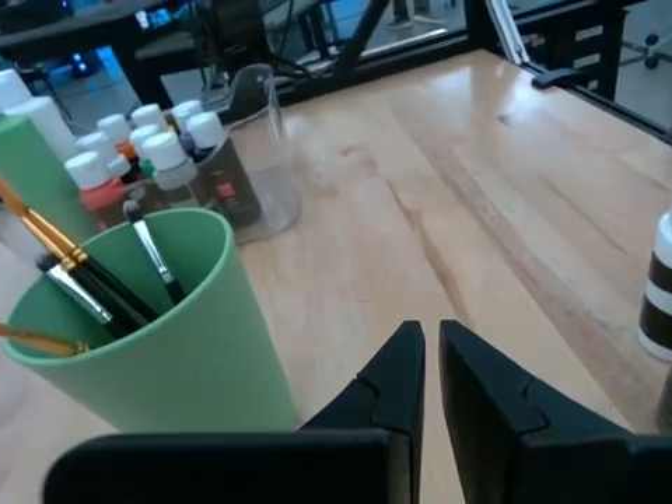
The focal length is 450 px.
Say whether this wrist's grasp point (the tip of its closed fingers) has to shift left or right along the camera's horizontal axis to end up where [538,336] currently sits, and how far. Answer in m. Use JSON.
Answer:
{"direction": "right", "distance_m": 0.096}

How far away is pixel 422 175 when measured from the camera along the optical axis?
1.406 feet

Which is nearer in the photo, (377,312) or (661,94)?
(377,312)

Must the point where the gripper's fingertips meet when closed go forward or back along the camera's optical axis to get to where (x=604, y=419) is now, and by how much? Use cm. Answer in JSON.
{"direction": "back", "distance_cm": 5.1}

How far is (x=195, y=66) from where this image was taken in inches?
40.44

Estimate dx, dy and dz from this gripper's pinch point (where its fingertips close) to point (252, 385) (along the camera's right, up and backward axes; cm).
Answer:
(-5.7, -3.7, -9.2)

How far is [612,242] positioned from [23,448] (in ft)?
1.322

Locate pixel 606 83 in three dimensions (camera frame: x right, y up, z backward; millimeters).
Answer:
(459, 287, -723)

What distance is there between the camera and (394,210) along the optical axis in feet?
1.298

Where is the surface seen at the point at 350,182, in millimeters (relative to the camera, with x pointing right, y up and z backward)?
(16, 69, -455)

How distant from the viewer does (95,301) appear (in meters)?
0.206

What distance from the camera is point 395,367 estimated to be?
7.8 centimetres

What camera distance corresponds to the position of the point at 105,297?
208 mm

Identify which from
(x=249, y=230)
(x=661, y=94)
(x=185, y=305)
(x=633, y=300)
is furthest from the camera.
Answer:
(x=661, y=94)

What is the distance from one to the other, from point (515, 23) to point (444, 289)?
22.10 inches

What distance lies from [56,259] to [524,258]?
26.8cm

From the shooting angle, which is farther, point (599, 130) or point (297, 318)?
point (599, 130)

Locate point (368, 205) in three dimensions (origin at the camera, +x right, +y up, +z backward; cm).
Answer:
(3.1, 4.3, -41.3)

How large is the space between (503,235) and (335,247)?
0.135 m

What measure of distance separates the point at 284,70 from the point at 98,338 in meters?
0.601

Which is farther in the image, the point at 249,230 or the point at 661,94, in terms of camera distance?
the point at 661,94

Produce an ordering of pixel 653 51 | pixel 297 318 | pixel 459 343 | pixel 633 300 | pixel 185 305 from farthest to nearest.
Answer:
pixel 653 51
pixel 297 318
pixel 633 300
pixel 185 305
pixel 459 343

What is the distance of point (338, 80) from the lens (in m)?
0.688

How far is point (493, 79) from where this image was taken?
57.2 cm

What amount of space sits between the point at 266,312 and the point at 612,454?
31.0cm

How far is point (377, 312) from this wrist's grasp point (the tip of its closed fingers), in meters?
0.198

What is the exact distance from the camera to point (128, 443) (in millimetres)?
37
